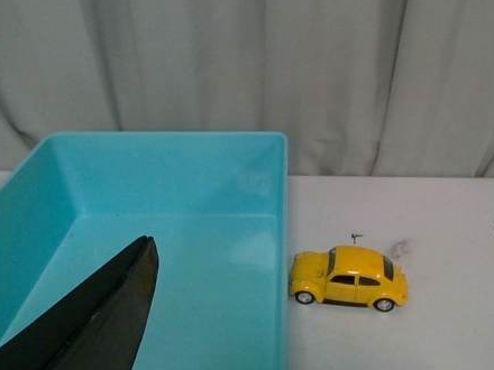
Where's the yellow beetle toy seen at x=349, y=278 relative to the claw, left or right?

Easy: right.

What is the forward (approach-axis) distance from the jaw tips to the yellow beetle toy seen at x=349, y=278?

196 mm in the pointing direction.

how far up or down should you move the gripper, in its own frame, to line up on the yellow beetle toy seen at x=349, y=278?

Move 219 mm down.

